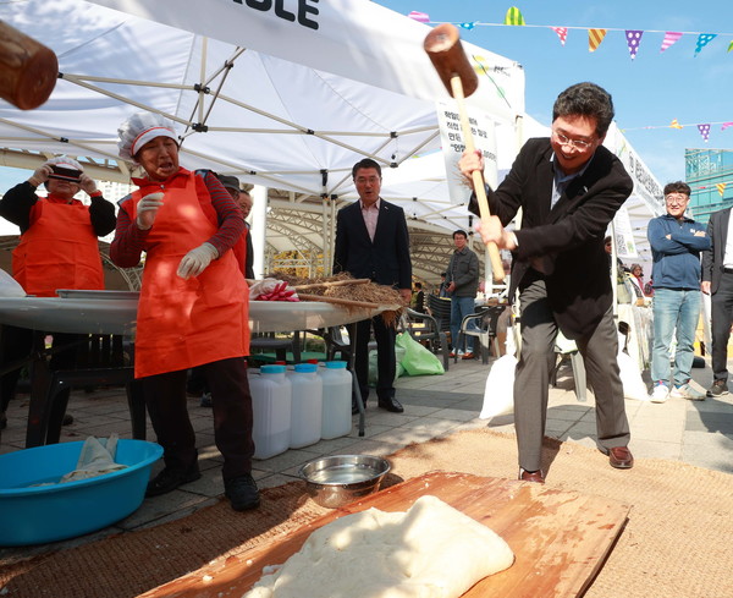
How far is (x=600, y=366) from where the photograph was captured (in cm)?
267

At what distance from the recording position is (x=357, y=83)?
6512mm

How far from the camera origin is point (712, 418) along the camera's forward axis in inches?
159

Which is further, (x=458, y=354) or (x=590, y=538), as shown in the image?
(x=458, y=354)

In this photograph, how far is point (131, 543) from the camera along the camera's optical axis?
6.14ft

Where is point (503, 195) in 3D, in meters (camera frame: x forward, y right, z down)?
(2.54, 0.67, -0.51)

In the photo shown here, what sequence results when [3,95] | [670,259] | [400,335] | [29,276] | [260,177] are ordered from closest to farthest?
[3,95]
[29,276]
[670,259]
[400,335]
[260,177]

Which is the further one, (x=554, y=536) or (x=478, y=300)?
(x=478, y=300)

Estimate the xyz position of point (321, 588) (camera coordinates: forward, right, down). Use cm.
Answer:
(126, -11, 70)

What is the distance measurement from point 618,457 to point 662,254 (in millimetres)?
3202

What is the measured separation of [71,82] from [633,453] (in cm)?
617

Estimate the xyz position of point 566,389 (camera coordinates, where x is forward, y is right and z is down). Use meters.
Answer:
(5.67, 2.18, 0.99)

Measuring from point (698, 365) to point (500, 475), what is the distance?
6218 millimetres

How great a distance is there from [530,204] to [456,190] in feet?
10.0

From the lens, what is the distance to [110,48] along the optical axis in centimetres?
542

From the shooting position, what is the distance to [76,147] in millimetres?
6801

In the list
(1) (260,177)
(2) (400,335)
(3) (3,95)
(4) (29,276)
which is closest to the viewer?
(3) (3,95)

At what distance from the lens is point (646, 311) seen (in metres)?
7.26

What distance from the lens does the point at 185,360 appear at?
2.21 m

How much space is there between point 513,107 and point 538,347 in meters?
3.57

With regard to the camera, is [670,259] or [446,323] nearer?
[670,259]

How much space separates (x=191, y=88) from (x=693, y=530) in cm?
577

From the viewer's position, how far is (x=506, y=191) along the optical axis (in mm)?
2549
